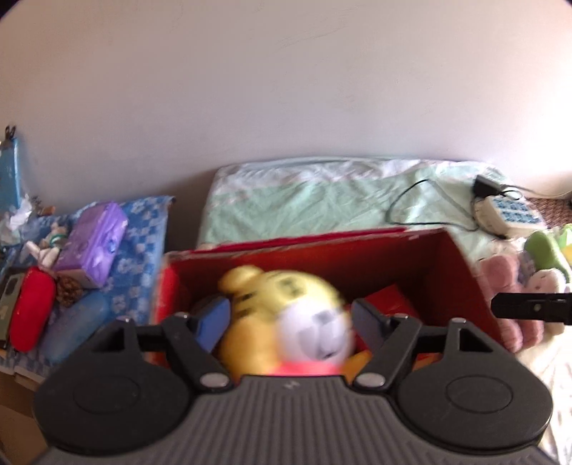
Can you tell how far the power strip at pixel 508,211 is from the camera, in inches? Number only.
16.7
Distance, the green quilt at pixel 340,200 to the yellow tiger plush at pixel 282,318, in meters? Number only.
0.331
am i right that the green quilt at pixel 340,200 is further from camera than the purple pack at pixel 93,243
Yes
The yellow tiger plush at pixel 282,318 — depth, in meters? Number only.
0.191
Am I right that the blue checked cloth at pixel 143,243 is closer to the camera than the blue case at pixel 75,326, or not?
No
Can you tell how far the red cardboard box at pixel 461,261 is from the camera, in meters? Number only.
0.229
